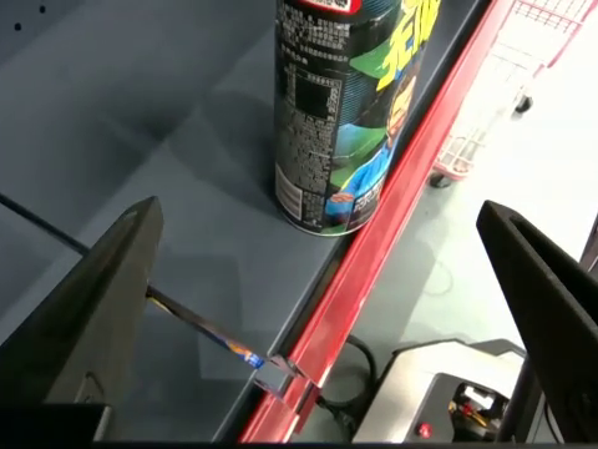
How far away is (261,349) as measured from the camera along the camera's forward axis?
22.1 cm

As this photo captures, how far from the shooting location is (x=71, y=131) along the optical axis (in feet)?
0.941

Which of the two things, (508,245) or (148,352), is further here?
(148,352)

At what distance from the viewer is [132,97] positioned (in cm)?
30.4

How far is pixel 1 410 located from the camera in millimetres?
64

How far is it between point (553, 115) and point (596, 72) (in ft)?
1.017

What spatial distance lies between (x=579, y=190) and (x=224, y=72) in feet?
4.847

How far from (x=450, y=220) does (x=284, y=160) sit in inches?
47.47

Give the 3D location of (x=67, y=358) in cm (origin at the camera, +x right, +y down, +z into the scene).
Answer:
(-4.2, 2.4, 7.3)

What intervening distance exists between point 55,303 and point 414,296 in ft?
3.896

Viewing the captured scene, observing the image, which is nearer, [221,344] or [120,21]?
[221,344]

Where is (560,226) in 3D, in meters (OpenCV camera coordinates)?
(0.835, 0.007, 1.338)

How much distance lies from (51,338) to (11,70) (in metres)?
0.321

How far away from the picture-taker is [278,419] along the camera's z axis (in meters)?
0.218

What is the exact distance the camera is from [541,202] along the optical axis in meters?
1.373

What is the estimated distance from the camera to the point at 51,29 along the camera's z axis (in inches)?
13.12

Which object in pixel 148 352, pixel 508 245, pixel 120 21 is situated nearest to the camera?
pixel 508 245

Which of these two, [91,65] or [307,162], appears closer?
[307,162]

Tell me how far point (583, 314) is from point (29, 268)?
26.5cm

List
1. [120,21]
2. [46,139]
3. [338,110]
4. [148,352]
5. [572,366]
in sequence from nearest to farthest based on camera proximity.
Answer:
1. [572,366]
2. [338,110]
3. [148,352]
4. [46,139]
5. [120,21]

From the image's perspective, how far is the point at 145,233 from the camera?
0.375 feet

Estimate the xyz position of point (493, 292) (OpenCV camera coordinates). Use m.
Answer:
(0.569, 0.200, 1.215)

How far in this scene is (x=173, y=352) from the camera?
218 millimetres
